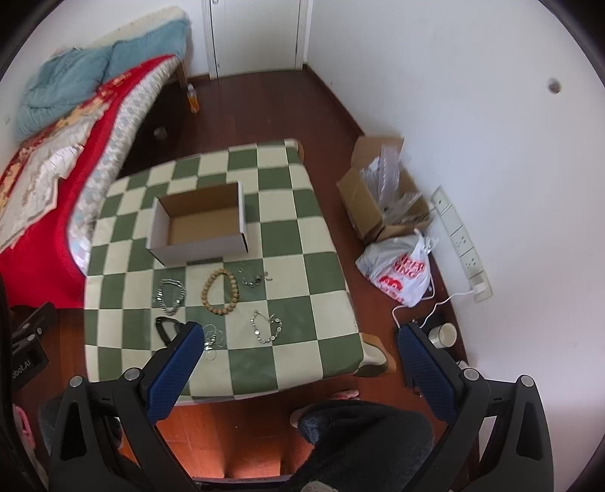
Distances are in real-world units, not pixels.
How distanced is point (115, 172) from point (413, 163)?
1140mm

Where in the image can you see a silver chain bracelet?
(172,293)

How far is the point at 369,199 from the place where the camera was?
0.818 m

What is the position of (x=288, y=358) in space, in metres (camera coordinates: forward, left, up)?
(0.349, 0.020, -0.161)

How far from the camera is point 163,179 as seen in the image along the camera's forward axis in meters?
0.492

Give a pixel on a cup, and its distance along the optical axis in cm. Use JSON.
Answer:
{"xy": [444, 335], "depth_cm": 69.3}

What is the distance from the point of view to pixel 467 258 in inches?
26.15

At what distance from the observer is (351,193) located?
35.26 inches

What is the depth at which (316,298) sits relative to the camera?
39.6 centimetres

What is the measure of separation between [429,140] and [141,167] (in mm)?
1499

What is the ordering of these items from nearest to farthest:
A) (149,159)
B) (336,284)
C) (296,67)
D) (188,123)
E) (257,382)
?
(257,382) < (336,284) < (149,159) < (188,123) < (296,67)

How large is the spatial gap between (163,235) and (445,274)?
3.074 feet

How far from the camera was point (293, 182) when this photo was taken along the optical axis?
0.505 m

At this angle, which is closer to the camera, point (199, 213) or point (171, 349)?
point (171, 349)

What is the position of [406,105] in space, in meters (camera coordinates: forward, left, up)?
(0.760, -0.447, 0.645)

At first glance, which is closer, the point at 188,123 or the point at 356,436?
the point at 356,436

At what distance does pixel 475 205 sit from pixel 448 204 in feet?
0.431

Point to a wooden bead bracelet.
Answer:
[222, 291]

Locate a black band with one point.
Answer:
(166, 329)

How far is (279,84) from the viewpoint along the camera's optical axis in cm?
158.6

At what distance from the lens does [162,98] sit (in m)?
1.486

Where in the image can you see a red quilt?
(81, 179)

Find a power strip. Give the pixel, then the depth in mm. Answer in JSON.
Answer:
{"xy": [461, 242], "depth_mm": 682}
